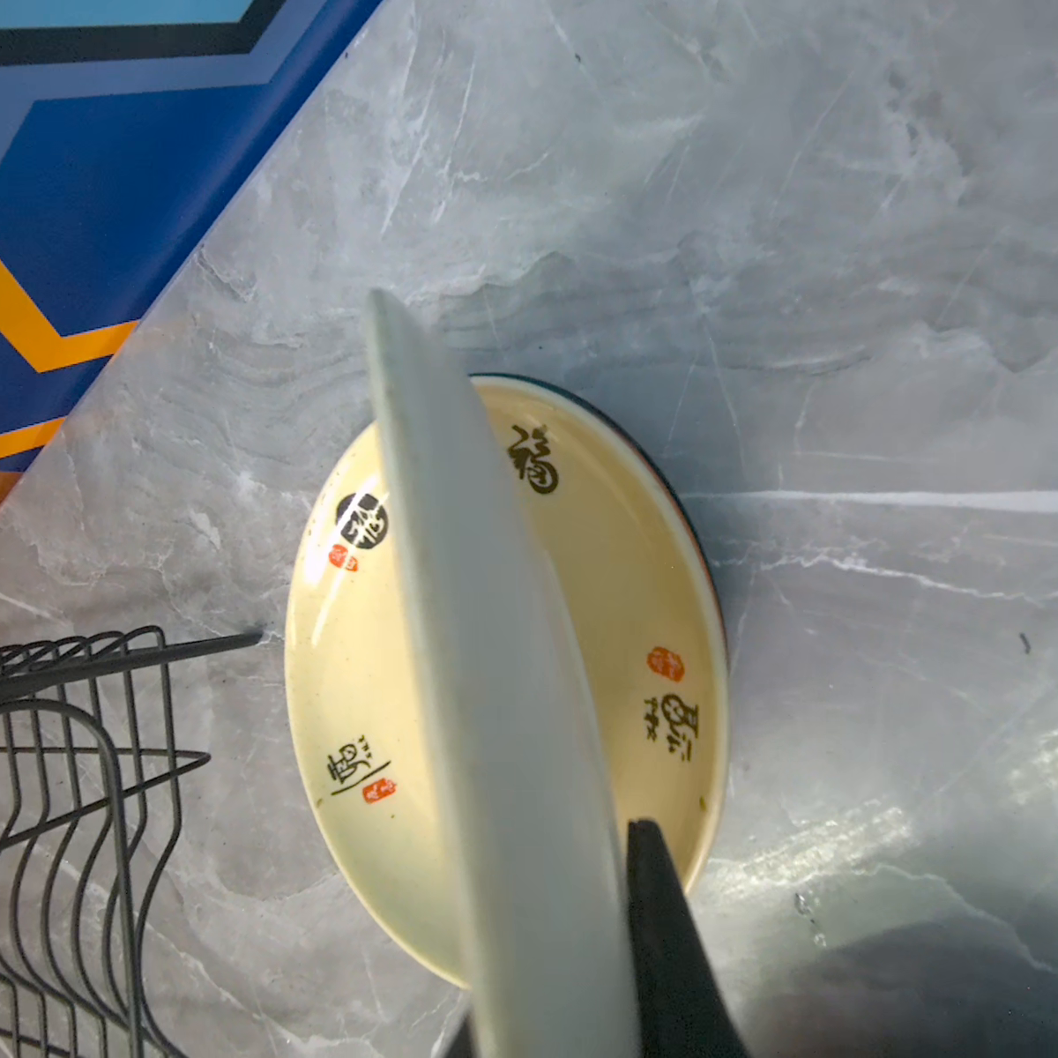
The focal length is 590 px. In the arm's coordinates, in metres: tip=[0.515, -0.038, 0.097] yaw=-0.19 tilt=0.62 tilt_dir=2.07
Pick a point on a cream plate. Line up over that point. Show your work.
Cream plate: at (602, 509)
Where the gripper would land: (687, 744)
Offset right in the picture ≈ -0.022 m
Offset up in the picture ≈ 0.051 m
Picture right, in the arm's axes = (cos(yaw), sin(yaw)) = (cos(-0.19), sin(-0.19)) = (0.982, -0.189)
Picture up, in the arm's axes = (-sin(yaw), cos(yaw)) = (0.189, 0.982)
Move = offset right × picture right + offset up × picture up = -0.022 × (0.982, -0.189) + 0.051 × (0.189, 0.982) = (-0.012, 0.054) m
Target = tip + move = (0.515, -0.038) + (-0.012, 0.054) = (0.503, 0.016) m
Distance to move = √((-0.012)² + 0.054²) = 0.055 m
Already lined up (within 0.02 m)? 0.055 ≥ 0.02, so no
